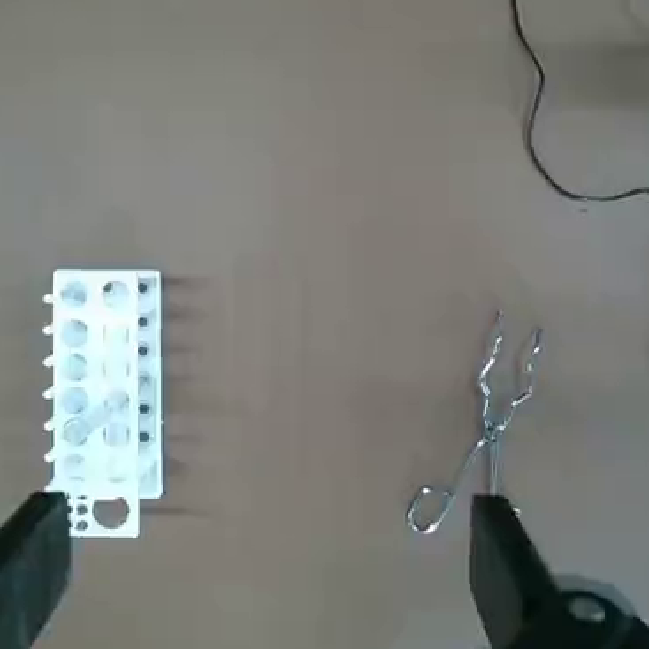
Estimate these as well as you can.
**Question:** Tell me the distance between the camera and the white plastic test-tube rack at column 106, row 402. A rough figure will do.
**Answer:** roughly 0.56 m

